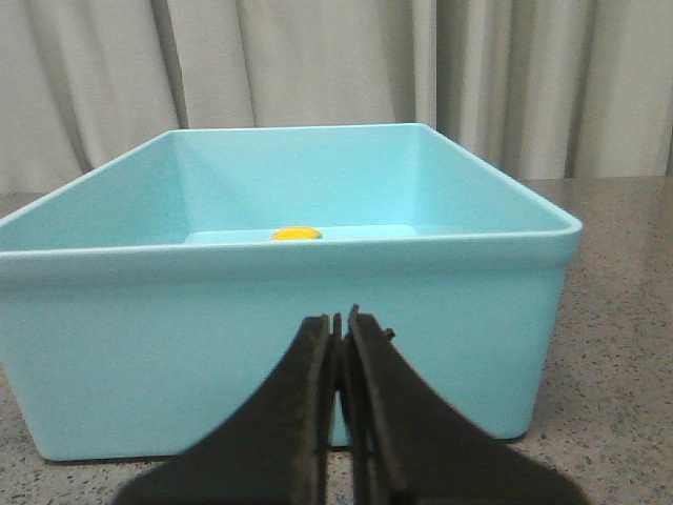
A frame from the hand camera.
range to the spot at (273, 124): 680 mm
the spot at (526, 366) depth estimate: 217 mm
the spot at (557, 283) ↔ the spot at (51, 467) distance: 226 mm
distance camera to the spot at (51, 467): 224 mm
the spot at (106, 29) depth: 603 mm
